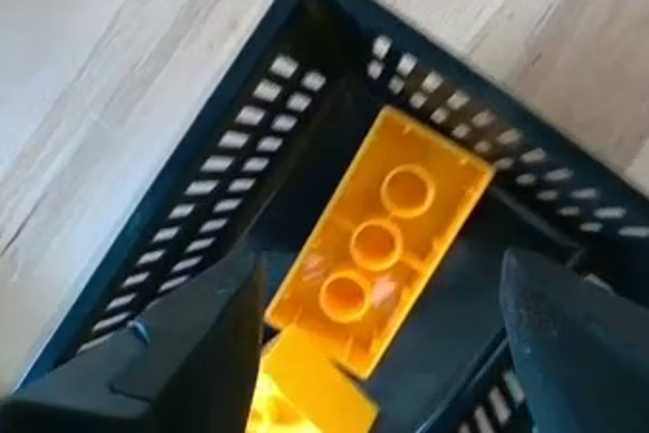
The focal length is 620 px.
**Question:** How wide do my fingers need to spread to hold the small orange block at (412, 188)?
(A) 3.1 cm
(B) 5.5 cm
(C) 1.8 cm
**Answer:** (A)

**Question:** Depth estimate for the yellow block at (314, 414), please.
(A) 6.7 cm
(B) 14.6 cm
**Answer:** (B)

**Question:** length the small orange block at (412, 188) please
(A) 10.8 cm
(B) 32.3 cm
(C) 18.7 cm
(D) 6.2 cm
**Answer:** (D)

